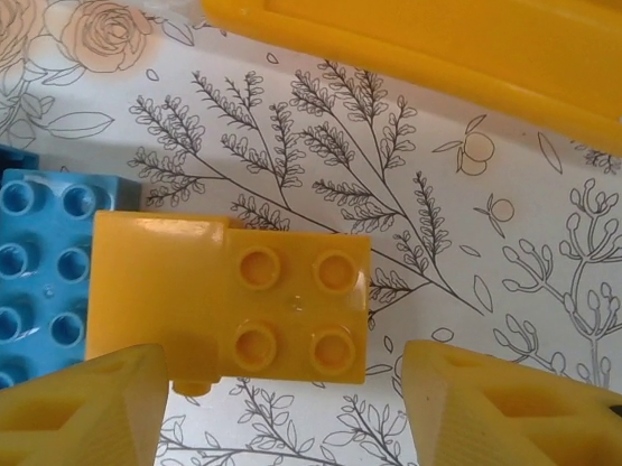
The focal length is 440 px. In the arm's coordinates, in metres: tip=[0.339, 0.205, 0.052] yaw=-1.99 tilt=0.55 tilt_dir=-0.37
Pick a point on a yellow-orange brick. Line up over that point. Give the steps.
Yellow-orange brick: at (226, 304)
Spot straight below the gripper: (285, 363)
Offset right in the image ≈ -0.012 m
Offset up in the image ≈ 0.012 m
Image right, in the arm's axes = (cos(yaw), sin(yaw)) = (cos(-1.99), sin(-1.99)) = (-0.407, -0.913)
Image up, in the arm's axes = (-sin(yaw), cos(yaw)) = (0.913, -0.407)
Move = offset right * image right + offset up * image up = -0.012 * (-0.407, -0.913) + 0.012 * (0.913, -0.407) = (0.016, 0.006) m
New position = tip + move = (0.339, 0.205) + (0.016, 0.006) = (0.355, 0.211) m
Length of the move = sqrt(0.016^2 + 0.006^2) = 0.017 m
Lined up to begin with (within 0.02 m)? 0.017 < 0.02, so yes
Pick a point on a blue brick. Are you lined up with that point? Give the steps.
Blue brick: at (36, 276)
Spot straight below the gripper: (285, 363)
Offset right in the image ≈ -0.064 m
Offset up in the image ≈ 0.019 m
Image right, in the arm's axes = (cos(yaw), sin(yaw)) = (cos(-1.99), sin(-1.99)) = (-0.407, -0.913)
Image up, in the arm's axes = (-sin(yaw), cos(yaw)) = (0.913, -0.407)
Move = offset right * image right + offset up * image up = -0.064 * (-0.407, -0.913) + 0.019 * (0.913, -0.407) = (0.043, 0.051) m
New position = tip + move = (0.339, 0.205) + (0.043, 0.051) = (0.382, 0.256) m
Length of the move = sqrt(0.043^2 + 0.051^2) = 0.067 m
Lined up (within 0.02 m)? 0.067 >= 0.02, so no
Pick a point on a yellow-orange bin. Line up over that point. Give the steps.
Yellow-orange bin: at (411, 11)
Spot straight below the gripper: (285, 363)
Offset right in the image ≈ 0.030 m
Offset up in the image ≈ 0.076 m
Image right, in the arm's axes = (cos(yaw), sin(yaw)) = (cos(-1.99), sin(-1.99)) = (-0.407, -0.913)
Image up, in the arm's axes = (-sin(yaw), cos(yaw)) = (0.913, -0.407)
Move = offset right * image right + offset up * image up = 0.030 * (-0.407, -0.913) + 0.076 * (0.913, -0.407) = (0.057, -0.058) m
New position = tip + move = (0.339, 0.205) + (0.057, -0.058) = (0.396, 0.147) m
Length of the move = sqrt(0.057^2 + (-0.058)^2) = 0.081 m
Lined up to begin with (within 0.02 m)? 0.081 >= 0.02, so no
